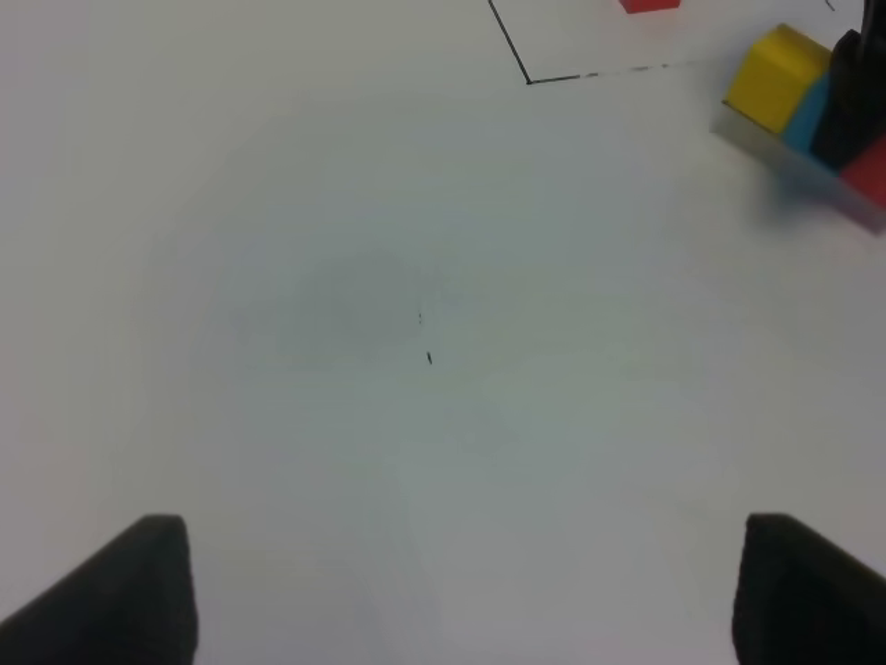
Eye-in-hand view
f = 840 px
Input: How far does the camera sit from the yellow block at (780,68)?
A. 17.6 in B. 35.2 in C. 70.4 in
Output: A. 17.6 in
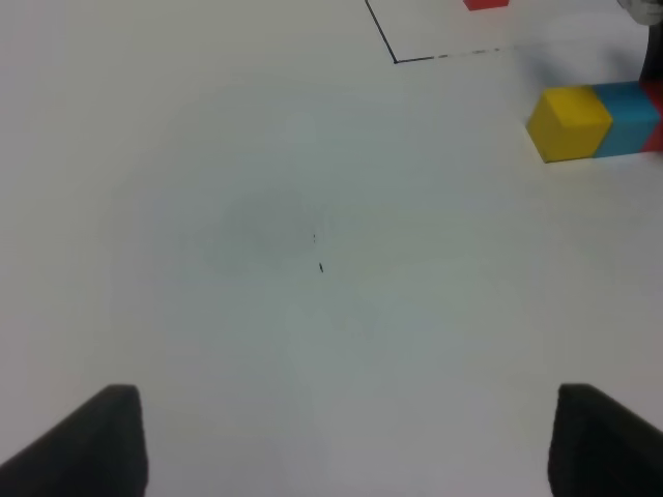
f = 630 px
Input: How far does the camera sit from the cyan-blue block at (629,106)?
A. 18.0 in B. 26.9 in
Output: A. 18.0 in
